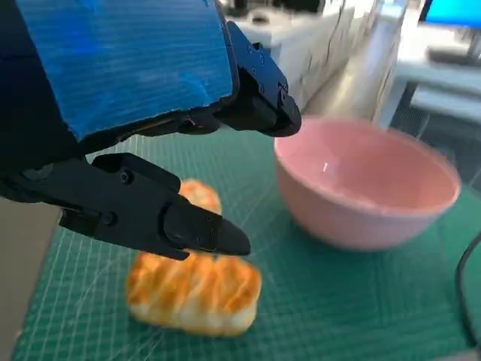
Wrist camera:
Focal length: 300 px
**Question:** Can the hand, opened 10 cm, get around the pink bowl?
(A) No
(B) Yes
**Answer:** (A) No

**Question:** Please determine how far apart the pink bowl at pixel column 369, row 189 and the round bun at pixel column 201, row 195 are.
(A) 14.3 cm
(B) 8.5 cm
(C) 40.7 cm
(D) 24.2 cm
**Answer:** (D) 24.2 cm

